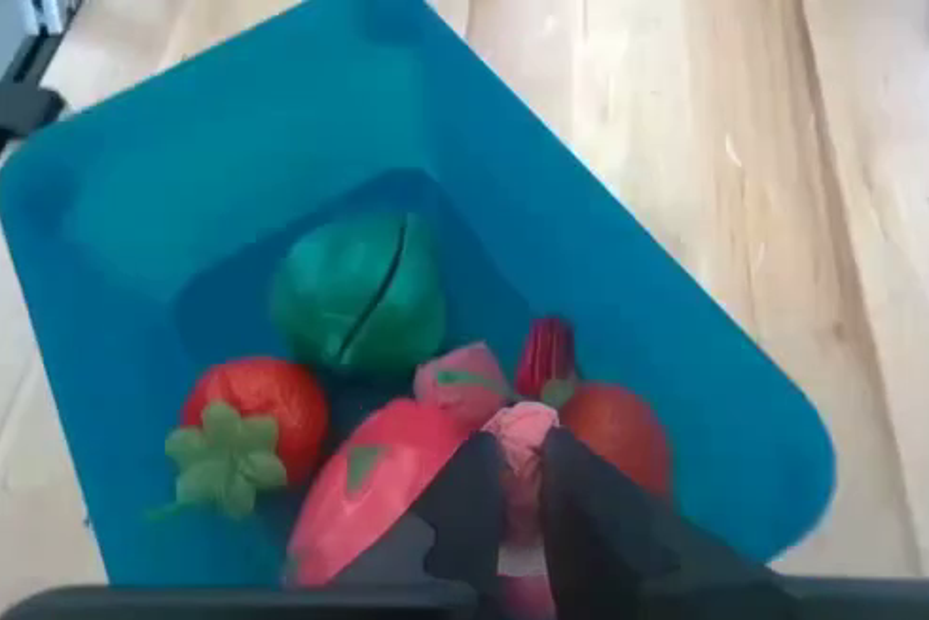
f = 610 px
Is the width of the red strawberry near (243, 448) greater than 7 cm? No.
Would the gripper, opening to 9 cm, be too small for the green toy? No.
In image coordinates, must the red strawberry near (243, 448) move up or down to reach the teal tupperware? up
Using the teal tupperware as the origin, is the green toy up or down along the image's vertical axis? down
